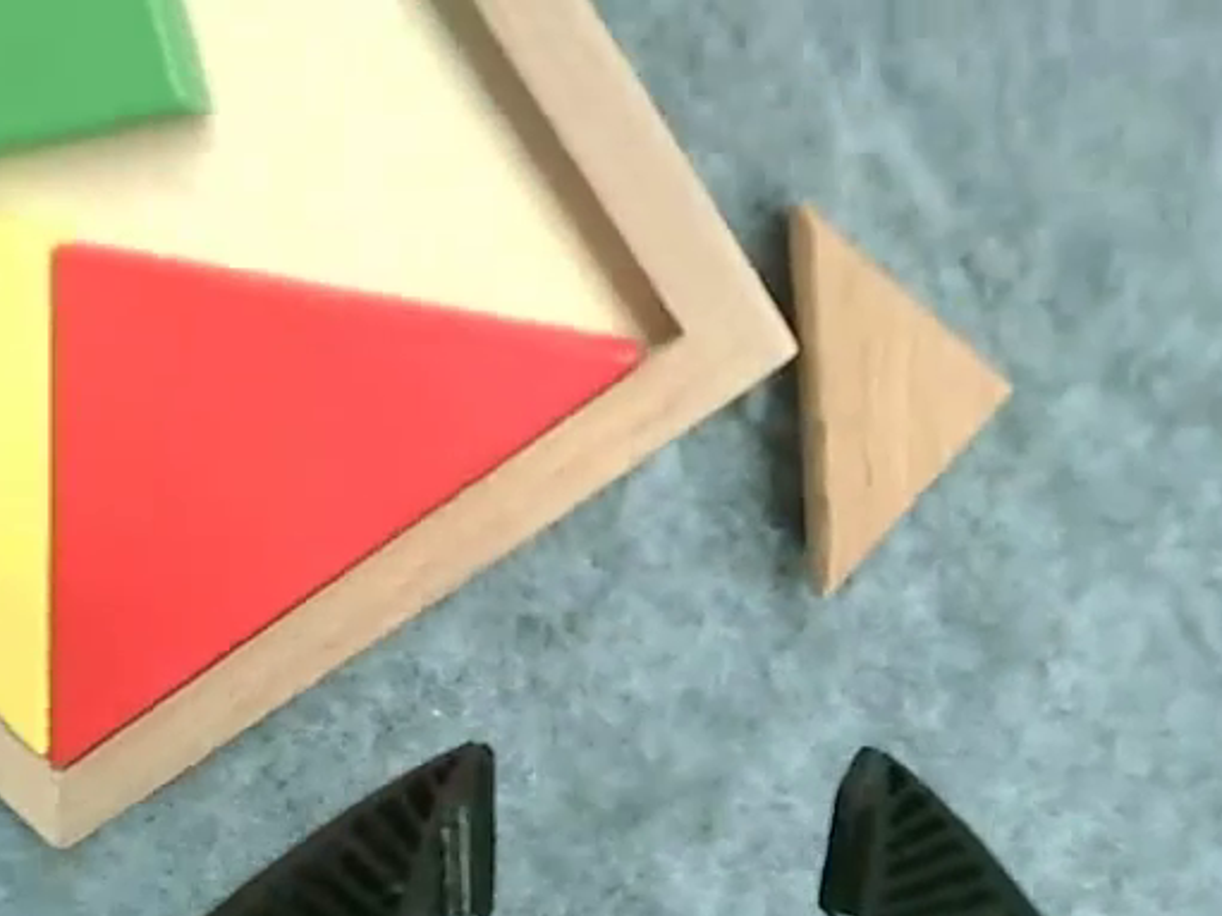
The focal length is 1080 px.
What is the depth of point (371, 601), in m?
0.139
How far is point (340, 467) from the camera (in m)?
0.132
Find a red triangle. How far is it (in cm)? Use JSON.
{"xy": [257, 429], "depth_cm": 13.0}
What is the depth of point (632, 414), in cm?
13.1
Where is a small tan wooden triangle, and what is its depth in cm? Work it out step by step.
Position in the image: (900, 393)
Endpoints: (802, 401), (1007, 389)
Span in pixels = sqrt((1007 - 802)^2 + (401 - 389)^2) = 205 px
Physical span: about 2.5 cm
Depth = focal length * physical span / span in pixels = 1080 * 2.5 / 205 = 13.2 cm
